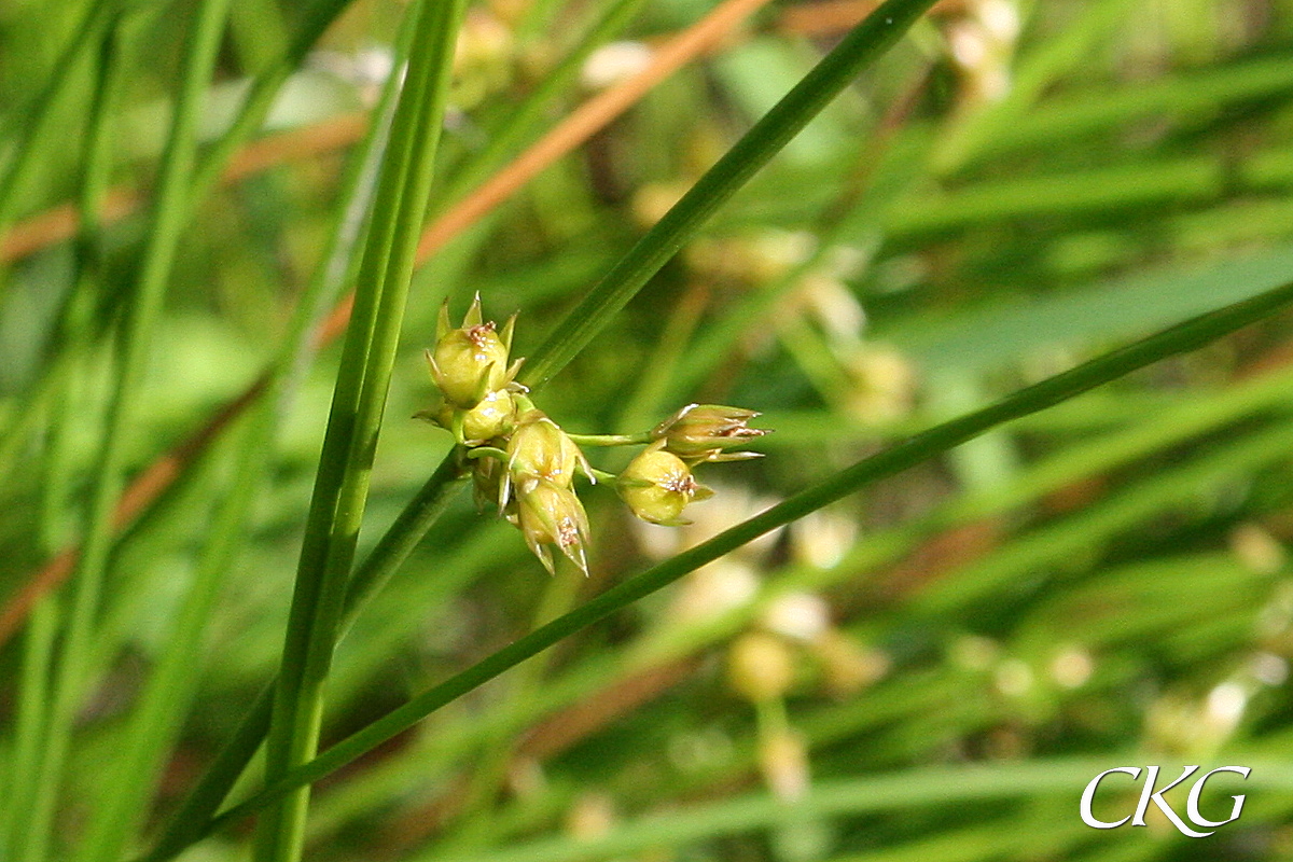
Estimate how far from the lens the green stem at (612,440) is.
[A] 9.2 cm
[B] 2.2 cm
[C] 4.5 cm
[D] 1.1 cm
A
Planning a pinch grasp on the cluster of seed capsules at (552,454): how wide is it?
1.3 cm.
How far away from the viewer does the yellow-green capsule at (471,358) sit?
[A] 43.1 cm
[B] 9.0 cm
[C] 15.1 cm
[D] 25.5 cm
B
